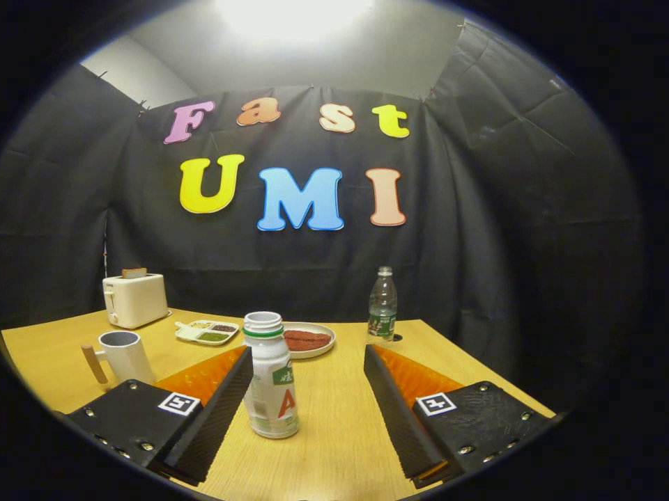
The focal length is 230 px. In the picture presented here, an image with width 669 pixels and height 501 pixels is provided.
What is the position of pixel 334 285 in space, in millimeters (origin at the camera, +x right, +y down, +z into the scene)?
(0, 167, 935)

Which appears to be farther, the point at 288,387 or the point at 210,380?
the point at 288,387

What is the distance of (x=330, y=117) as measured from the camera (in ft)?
3.103

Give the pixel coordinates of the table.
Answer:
(343,445)

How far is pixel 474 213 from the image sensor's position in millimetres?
789

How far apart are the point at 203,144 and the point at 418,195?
110.6 cm

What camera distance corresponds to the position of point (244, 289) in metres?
0.903

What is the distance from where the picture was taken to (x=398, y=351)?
470 millimetres

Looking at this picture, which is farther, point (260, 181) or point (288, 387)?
point (260, 181)

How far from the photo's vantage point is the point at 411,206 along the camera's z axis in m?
0.963

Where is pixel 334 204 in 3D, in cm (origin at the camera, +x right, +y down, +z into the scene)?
(0.1, -22.1, 93.3)

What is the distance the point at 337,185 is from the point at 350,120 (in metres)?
0.421

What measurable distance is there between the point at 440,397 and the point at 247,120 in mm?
1286

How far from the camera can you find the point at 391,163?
967 mm

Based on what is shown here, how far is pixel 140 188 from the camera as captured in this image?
0.911m

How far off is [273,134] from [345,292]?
89.5 centimetres

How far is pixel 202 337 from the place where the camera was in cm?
47.8

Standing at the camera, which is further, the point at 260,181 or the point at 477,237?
the point at 260,181
